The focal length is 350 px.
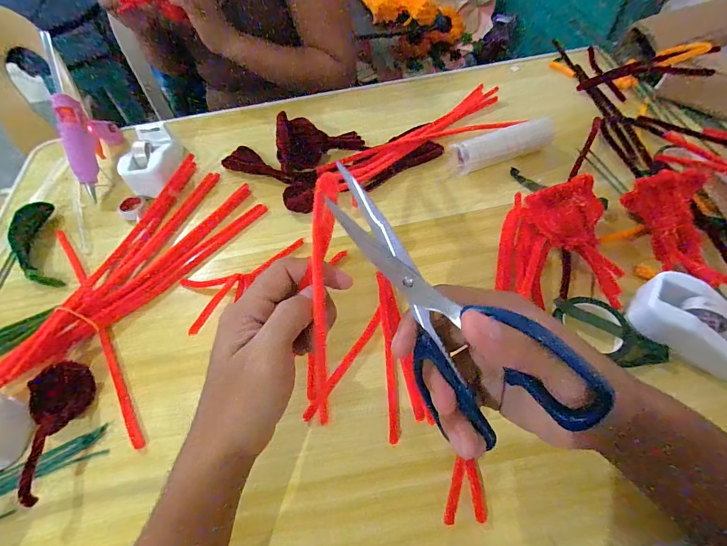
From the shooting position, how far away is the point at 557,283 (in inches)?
13.46

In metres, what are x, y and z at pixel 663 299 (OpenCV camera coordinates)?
(0.247, 0.022, 0.289)

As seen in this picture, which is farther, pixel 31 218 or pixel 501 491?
pixel 31 218

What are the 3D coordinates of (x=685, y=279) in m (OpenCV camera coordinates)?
(0.265, 0.005, 0.290)

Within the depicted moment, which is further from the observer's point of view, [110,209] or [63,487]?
[110,209]

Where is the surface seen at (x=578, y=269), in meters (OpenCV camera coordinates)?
(0.213, -0.003, 0.349)

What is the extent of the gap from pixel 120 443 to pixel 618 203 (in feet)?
1.726

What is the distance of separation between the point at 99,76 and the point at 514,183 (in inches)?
61.26

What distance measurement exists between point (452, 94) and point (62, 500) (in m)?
0.599

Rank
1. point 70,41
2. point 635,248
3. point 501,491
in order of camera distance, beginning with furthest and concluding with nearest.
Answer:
1. point 70,41
2. point 635,248
3. point 501,491

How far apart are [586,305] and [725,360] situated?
10.0cm

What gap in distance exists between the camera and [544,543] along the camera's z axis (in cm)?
24.2

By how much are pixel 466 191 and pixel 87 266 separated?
432 mm

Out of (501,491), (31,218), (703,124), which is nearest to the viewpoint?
(501,491)

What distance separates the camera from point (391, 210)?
1.338 ft

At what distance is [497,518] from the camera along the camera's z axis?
0.251m

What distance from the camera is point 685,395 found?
0.955ft

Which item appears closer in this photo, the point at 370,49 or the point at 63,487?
the point at 63,487

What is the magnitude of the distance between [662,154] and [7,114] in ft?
4.704

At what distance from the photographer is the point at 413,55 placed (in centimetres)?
102.4

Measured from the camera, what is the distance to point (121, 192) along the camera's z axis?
455mm

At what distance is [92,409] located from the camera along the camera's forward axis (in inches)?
12.02

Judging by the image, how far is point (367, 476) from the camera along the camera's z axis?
0.277 m
